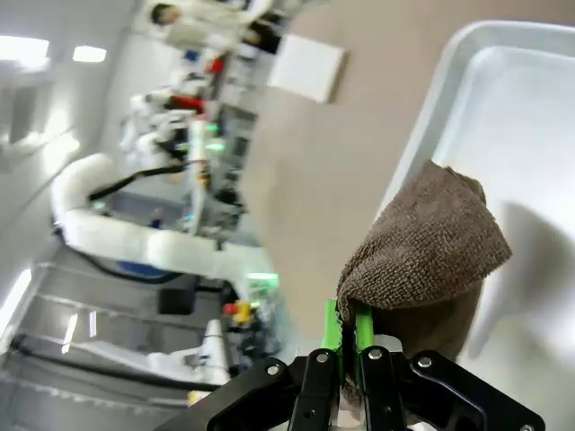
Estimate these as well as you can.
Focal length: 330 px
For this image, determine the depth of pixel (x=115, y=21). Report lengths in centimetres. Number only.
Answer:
386.0
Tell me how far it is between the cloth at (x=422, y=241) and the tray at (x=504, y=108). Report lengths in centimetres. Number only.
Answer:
21.8
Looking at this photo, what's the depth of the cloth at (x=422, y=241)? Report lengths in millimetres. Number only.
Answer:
112
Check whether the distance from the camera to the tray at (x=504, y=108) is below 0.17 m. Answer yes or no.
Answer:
No.
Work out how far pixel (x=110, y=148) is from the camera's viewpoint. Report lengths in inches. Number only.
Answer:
205.5
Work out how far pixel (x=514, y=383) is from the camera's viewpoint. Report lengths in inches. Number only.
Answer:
7.1
